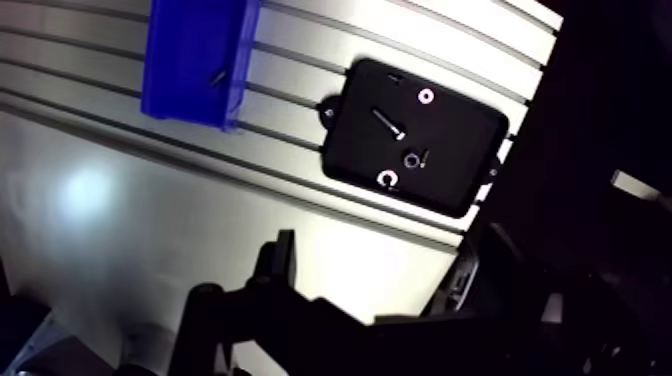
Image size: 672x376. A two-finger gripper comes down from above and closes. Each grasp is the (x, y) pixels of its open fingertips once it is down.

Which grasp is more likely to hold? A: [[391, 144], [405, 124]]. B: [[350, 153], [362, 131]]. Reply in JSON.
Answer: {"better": "A", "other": "misses"}

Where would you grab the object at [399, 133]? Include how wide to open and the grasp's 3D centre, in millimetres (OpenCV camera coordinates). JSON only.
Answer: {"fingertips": [[368, 130], [395, 103]], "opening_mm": 47, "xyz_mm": [71, -88, 440]}

